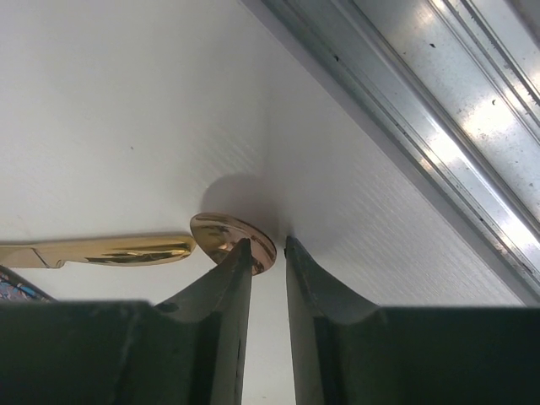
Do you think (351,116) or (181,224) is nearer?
(351,116)

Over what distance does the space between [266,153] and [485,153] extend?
87mm

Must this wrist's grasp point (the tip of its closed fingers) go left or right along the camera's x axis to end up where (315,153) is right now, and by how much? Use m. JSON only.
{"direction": "right", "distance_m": 0.018}

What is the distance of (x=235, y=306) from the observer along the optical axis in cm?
9.3

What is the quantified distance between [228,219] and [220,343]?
0.088m

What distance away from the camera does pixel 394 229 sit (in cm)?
13.5

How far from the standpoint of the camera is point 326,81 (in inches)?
4.44

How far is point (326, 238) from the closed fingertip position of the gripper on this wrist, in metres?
0.027

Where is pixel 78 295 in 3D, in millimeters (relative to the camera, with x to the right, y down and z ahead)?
(-133, 61, 225)

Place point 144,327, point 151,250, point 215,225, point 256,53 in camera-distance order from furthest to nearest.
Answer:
point 151,250 → point 215,225 → point 256,53 → point 144,327

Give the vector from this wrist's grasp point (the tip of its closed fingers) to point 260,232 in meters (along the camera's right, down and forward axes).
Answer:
(-0.003, -0.006, 0.001)

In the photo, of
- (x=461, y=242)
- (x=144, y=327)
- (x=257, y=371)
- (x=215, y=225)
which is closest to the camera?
(x=144, y=327)

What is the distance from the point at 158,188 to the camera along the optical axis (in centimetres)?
15.4

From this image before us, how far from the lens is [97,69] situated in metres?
0.128

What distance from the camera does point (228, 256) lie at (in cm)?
11.9

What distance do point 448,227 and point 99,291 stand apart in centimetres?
20.8

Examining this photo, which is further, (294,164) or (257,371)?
(257,371)

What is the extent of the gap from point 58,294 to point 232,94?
20.5cm

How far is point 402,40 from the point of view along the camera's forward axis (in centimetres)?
11.4

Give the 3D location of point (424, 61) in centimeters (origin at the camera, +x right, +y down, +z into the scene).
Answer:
(5.5, -5.2, 11.6)

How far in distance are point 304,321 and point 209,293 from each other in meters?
0.025

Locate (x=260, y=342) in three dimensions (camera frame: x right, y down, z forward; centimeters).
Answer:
(-0.6, 8.3, 20.1)

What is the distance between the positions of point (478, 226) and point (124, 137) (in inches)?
6.24

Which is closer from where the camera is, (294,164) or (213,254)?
(294,164)

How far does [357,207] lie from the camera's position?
0.438ft

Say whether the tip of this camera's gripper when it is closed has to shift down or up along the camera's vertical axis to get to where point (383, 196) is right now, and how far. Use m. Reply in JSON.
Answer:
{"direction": "up", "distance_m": 0.022}

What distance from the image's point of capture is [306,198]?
13.7 cm
